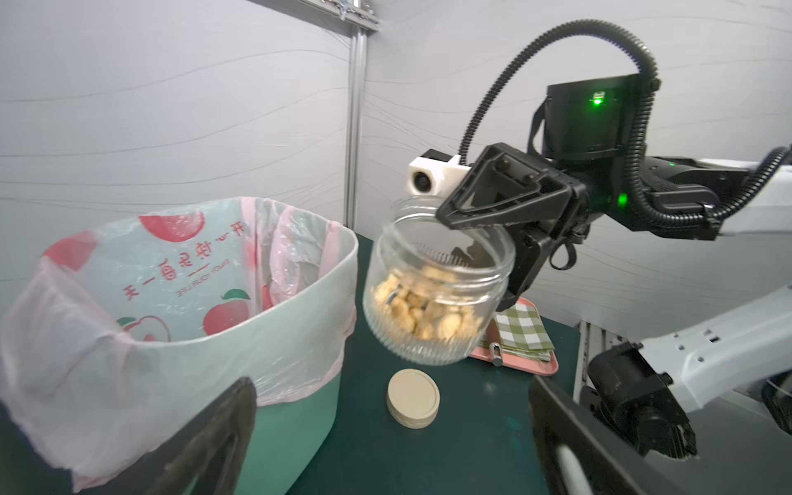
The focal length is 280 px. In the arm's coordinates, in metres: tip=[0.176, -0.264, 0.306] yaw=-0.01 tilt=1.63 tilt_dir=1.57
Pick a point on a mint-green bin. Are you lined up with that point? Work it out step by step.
Mint-green bin: at (300, 300)
Where the gripper would land, going straight down: below the image
Gap right in the image ~ -0.062 m
Gap up in the image ~ 0.103 m
Image right, in the arm's axes = (cos(yaw), sin(yaw)) = (cos(-0.01), sin(-0.01)) = (1.000, -0.010)
Image up, in the arm's axes = (-sin(yaw), cos(yaw)) = (0.010, 1.000)
Move = gap right * image right + gap up * image up = -0.062 * (1.000, -0.010) + 0.103 * (0.010, 1.000) = (-0.061, 0.104) m
Target = tip + move = (0.176, -0.264) + (-0.061, 0.104) = (0.115, -0.160) m
Distance to move = sqrt((-0.061)**2 + 0.104**2) = 0.121 m
Lined up (within 0.02 m)? 0.121 >= 0.02, so no
